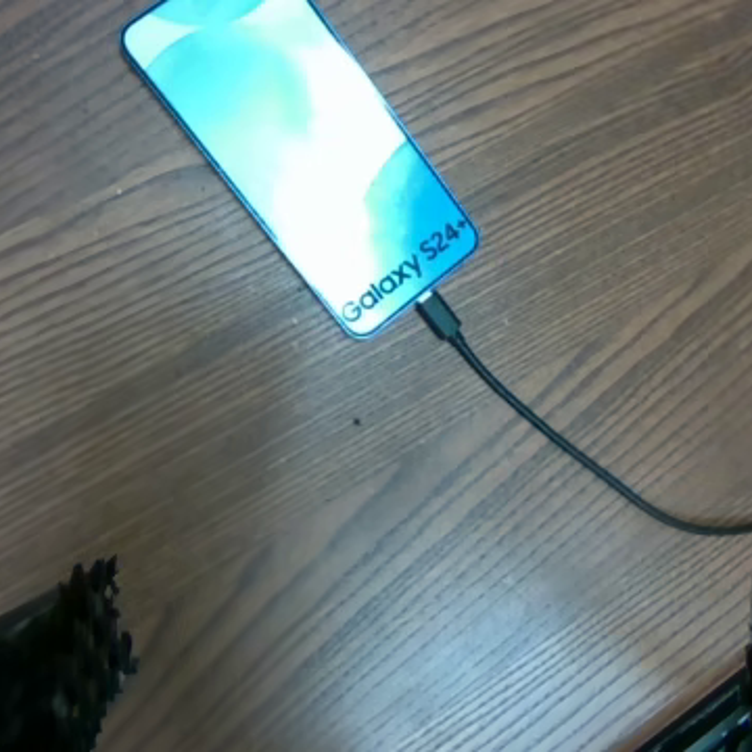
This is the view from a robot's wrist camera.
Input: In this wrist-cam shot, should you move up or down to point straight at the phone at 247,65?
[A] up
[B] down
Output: [A]
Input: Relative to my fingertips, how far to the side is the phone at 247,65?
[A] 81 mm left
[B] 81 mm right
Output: [A]
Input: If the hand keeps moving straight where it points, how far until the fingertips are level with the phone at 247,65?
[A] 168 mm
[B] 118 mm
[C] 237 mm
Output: [C]
